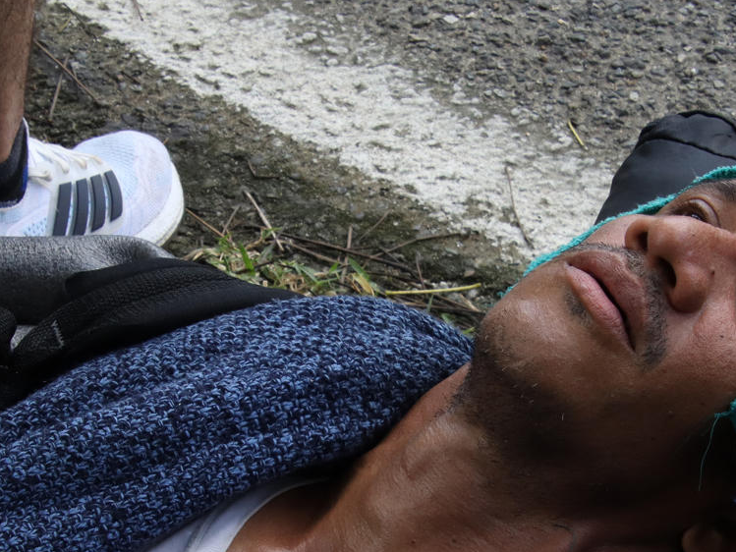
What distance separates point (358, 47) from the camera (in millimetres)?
3256

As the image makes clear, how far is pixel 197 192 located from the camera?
9.58 feet

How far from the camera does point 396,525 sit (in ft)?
5.52

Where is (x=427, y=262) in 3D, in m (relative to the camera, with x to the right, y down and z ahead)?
(0.12, -0.02, 2.78)

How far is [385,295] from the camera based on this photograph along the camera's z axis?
2.74 m

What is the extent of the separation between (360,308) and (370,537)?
0.36 metres

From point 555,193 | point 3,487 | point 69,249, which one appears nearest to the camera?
point 3,487

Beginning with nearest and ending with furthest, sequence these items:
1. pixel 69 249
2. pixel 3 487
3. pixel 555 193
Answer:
pixel 3 487 → pixel 69 249 → pixel 555 193

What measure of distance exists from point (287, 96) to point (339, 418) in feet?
4.77

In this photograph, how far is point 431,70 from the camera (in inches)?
126

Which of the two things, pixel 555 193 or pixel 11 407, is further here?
pixel 555 193

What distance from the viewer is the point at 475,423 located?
66.9 inches

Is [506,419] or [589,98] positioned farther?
[589,98]

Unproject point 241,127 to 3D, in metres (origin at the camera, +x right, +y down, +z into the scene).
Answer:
(-0.27, -0.32, 3.06)

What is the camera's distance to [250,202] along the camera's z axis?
9.50ft

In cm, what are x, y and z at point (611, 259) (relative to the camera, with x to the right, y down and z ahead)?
(30, -2, 173)

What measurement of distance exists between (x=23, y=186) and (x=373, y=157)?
773 millimetres

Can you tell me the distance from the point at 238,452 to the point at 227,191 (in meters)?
1.27

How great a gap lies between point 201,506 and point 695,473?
0.61 meters

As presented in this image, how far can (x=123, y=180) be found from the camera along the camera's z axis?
2.75 m

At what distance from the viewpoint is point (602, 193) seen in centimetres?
290

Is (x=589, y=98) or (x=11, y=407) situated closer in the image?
(x=11, y=407)

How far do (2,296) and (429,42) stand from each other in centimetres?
151
